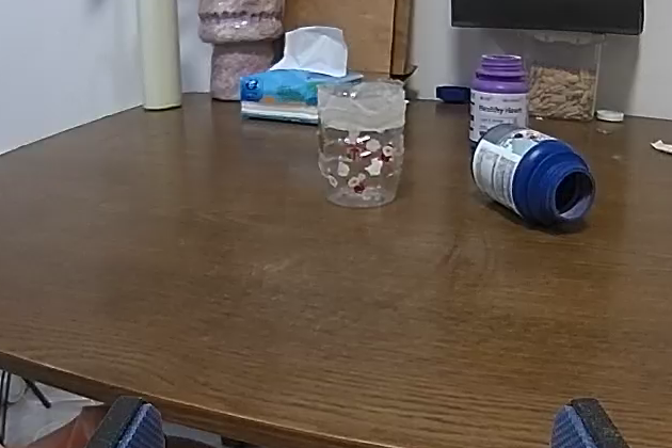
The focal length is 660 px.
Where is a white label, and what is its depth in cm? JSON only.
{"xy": [504, 169], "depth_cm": 46.5}
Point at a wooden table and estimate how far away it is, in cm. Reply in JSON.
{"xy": [476, 338], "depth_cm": 32.5}
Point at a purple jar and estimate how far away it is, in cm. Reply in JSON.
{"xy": [499, 88], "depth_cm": 64.6}
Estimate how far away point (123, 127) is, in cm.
82.3
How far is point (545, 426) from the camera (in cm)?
25.6
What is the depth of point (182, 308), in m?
0.358
